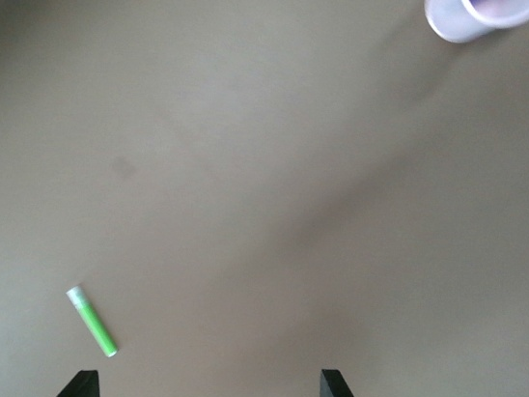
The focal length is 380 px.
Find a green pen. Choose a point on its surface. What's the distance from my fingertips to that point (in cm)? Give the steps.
Where the fingertips would meet: pixel (211, 377), depth ≈ 16.4 cm
Green pen: pixel (75, 295), depth ≈ 60.4 cm
Forward = object depth - fingertip depth = 60.4 - 16.4 = 44.0 cm
Right of the fingertips ≈ -24.7 cm
Down from the fingertips ≈ 3.3 cm
Distance = sqrt(forward^2 + right^2 + down^2) = sqrt(44.0^2 + (-24.7)^2 + 3.3^2) = 50.6 cm
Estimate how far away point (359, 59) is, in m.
0.465
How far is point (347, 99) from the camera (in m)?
0.480
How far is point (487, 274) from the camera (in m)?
0.527
